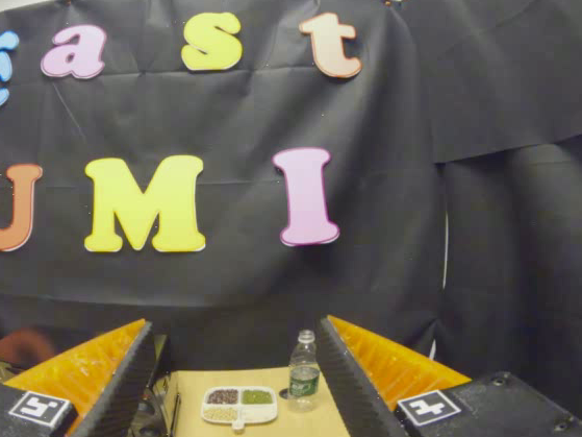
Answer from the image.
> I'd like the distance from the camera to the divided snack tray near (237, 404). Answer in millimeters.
Approximately 614 mm.
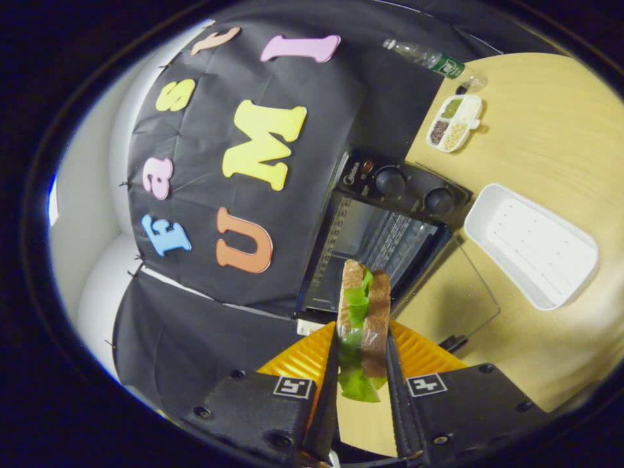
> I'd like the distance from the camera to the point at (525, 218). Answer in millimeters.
Approximately 129 mm.
